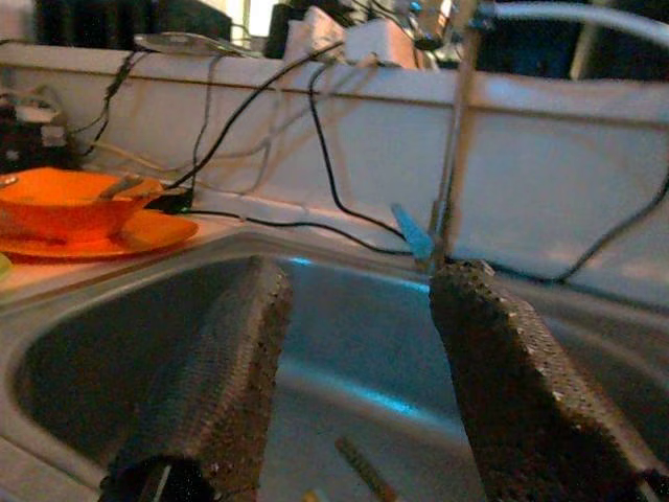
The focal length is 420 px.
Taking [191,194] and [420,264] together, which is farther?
[191,194]

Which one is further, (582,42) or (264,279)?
(582,42)

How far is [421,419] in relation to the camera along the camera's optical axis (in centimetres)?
50.2

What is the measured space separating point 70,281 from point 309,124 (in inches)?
13.81

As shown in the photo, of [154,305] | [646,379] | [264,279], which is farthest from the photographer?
[154,305]

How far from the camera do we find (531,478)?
6.3 cm

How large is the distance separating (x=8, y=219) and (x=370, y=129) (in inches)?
16.93

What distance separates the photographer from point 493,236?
1.762ft

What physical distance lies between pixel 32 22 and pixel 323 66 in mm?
686

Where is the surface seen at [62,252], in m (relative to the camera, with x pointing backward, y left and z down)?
(-0.429, 0.284, 0.011)

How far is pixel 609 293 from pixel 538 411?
522 mm

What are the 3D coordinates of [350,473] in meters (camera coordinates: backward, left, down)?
(-0.447, -0.016, 0.251)

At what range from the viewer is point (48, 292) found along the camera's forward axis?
0.358 meters

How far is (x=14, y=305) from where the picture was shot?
12.92 inches

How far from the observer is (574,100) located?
0.452m

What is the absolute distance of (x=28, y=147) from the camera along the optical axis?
27.86 inches

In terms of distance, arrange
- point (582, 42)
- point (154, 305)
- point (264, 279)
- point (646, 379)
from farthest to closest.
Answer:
point (582, 42) → point (154, 305) → point (646, 379) → point (264, 279)

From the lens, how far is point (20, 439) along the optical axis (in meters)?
0.215

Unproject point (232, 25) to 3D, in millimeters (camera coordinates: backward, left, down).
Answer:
(-850, 211, -442)

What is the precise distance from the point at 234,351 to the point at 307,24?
0.597 m

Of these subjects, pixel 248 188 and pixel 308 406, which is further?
pixel 248 188

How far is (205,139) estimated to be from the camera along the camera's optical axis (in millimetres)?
654
